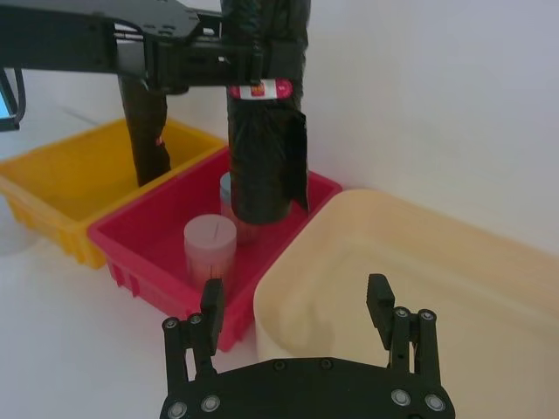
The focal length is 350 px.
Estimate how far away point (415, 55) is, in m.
0.337
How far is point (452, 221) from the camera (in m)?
0.390
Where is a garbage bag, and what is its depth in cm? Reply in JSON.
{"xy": [266, 128], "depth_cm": 19.8}
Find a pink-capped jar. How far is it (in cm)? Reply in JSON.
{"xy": [210, 235], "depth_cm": 32.3}
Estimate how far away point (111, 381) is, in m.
0.290
